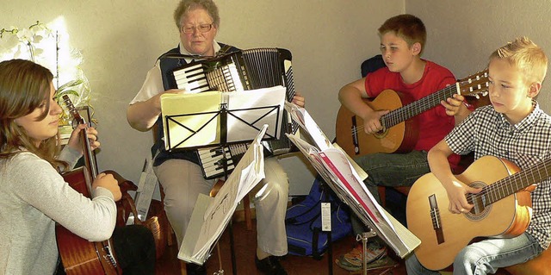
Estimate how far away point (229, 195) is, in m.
1.718
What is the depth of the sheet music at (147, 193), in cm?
314.5
